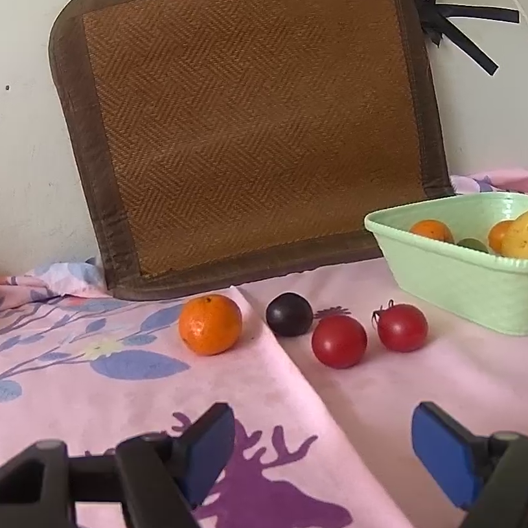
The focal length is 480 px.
Verify: width of the smooth red tomato located at (337, 341) > 0.73 inches? True or false? True.
Verify: width of the big orange located at (212, 321) > 3 inches? True or false? False.
Give me the range from the camera to the smooth red tomato located at (337, 341). (in inches) Round it. 10
